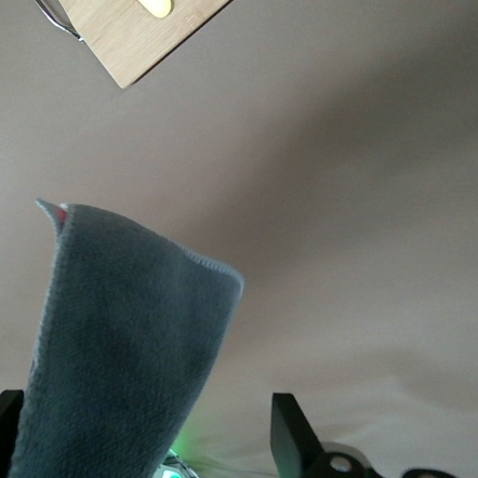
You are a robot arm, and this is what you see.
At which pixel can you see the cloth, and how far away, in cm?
x=123, y=356, 17 centimeters
